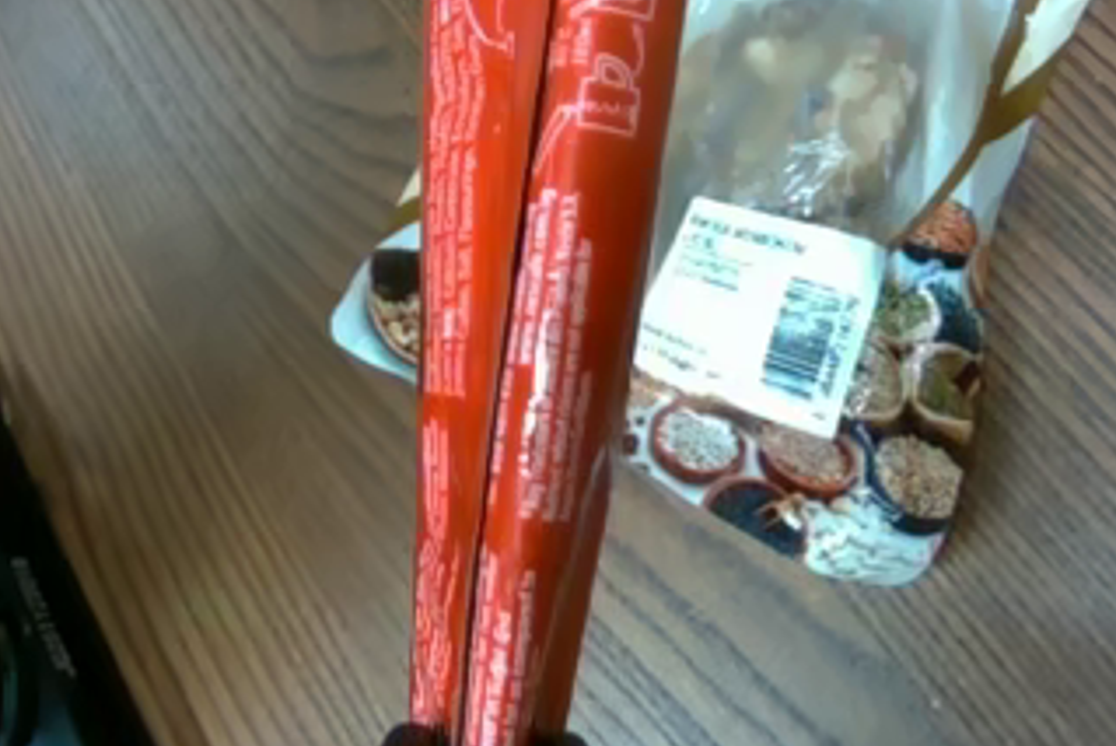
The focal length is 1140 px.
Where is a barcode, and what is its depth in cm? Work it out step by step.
Position in the image: (813, 309)
Endpoints: (791, 397), (823, 289)
Span in the image = √((823 − 791)² + (397 − 289)²) = 113 px
True span ≈ 2.2 cm
Distance = focal length × true span / span in the image = 1140 × 2.2 / 113 = 22.2 cm
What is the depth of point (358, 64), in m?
0.340
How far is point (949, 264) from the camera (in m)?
0.223
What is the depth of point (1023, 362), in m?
0.230
